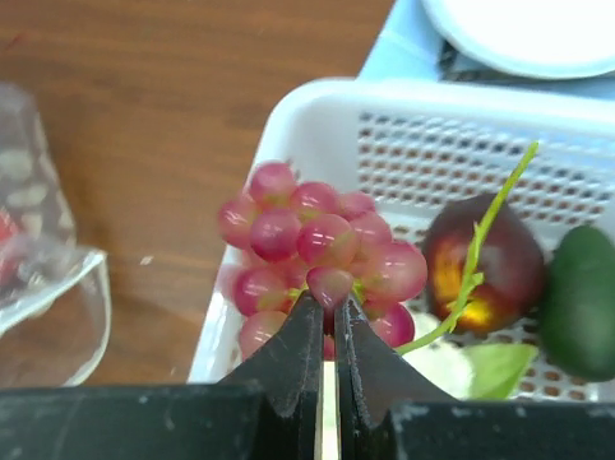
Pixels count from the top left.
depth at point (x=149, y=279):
382 mm
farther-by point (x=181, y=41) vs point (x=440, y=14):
79 mm
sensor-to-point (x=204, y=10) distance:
485 mm
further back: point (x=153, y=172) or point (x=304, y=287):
point (x=153, y=172)
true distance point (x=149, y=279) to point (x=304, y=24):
264 mm
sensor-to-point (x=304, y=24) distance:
461 mm
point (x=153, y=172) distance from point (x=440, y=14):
263 mm
